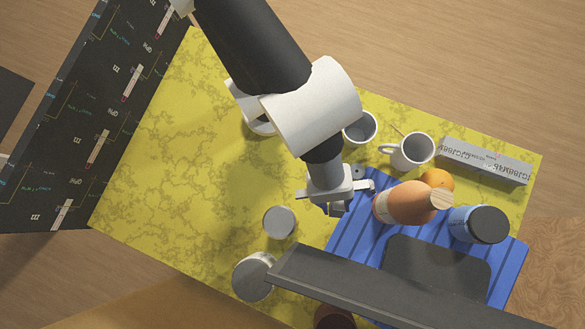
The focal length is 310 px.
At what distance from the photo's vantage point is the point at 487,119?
5.169 ft

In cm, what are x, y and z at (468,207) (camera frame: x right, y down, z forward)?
(35.4, 8.7, 62.6)

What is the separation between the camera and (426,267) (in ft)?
2.19

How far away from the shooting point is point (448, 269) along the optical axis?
2.175 feet

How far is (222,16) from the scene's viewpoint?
342 mm

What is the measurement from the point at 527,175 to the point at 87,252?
187.0cm

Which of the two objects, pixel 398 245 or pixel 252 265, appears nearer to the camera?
pixel 252 265

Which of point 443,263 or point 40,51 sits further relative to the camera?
point 40,51

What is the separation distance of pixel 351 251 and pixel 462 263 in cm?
23.3

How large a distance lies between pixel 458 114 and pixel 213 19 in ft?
5.10

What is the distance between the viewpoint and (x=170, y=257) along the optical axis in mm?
722

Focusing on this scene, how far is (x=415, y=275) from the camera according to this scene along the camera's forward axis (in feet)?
2.18

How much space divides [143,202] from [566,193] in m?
1.82

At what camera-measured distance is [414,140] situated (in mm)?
675

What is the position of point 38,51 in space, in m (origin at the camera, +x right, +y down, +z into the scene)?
(-1.500, -0.668, 1.839)

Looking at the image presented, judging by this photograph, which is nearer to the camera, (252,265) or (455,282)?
(252,265)

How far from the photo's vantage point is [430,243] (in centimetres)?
67.5
